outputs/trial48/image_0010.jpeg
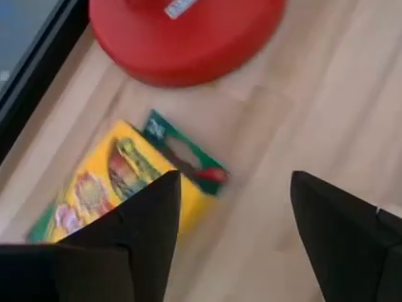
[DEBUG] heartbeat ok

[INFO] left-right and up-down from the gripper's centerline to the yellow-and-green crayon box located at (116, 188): 65 millimeters to the left / 37 millimeters down
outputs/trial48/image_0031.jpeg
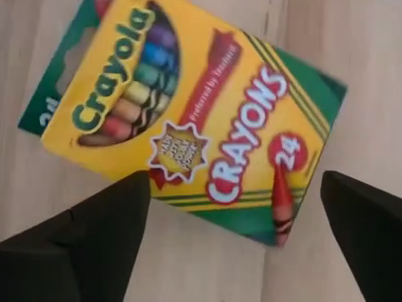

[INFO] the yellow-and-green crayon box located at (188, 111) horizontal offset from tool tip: 18 millimeters to the left
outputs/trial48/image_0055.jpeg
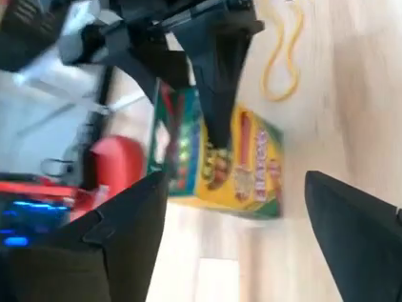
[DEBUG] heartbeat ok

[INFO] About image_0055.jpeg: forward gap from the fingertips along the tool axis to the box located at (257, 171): 96 millimeters
